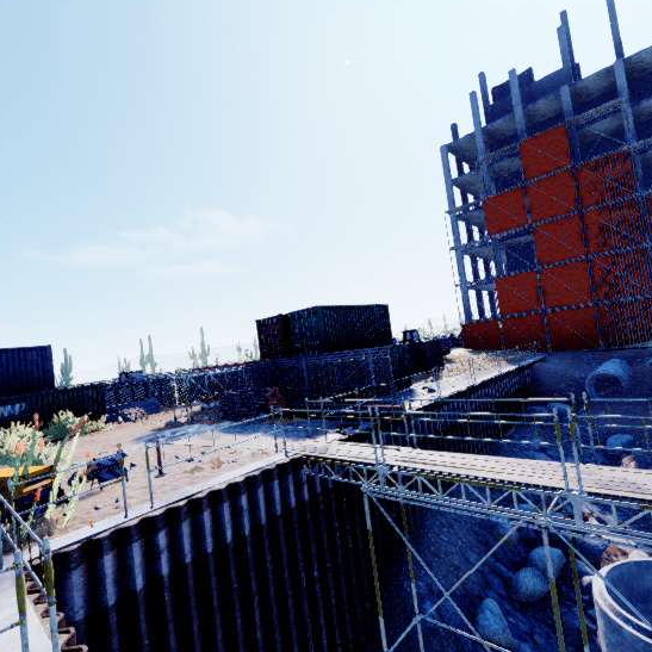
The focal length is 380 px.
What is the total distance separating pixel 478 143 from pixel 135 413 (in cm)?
4046

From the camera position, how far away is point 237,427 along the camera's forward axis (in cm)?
1695

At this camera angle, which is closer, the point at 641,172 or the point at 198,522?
the point at 198,522

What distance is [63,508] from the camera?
8.77 meters

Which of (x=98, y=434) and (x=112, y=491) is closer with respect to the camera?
(x=112, y=491)

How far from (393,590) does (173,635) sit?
768 centimetres

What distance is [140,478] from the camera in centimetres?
1072

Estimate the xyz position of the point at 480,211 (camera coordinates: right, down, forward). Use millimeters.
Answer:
(16846, -12353, 40965)

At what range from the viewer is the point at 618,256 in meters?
30.5

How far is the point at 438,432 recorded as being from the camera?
16530 mm

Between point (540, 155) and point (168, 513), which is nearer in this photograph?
point (168, 513)

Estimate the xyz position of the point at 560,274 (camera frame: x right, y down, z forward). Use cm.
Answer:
(2090, -452, 3334)

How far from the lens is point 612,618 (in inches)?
317

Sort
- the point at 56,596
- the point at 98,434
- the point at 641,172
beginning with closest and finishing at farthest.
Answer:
the point at 56,596 → the point at 98,434 → the point at 641,172

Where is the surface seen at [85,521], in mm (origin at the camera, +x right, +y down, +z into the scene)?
(-5035, 4109, 8109)

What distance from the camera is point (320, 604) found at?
1059cm

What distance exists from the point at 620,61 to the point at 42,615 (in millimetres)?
46587

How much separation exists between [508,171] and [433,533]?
130 feet

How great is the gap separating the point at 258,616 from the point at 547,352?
110ft

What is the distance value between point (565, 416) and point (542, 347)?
41.2 ft

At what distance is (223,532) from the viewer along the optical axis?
8.92 meters

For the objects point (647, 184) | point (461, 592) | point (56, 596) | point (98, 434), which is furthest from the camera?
point (647, 184)

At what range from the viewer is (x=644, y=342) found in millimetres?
29416
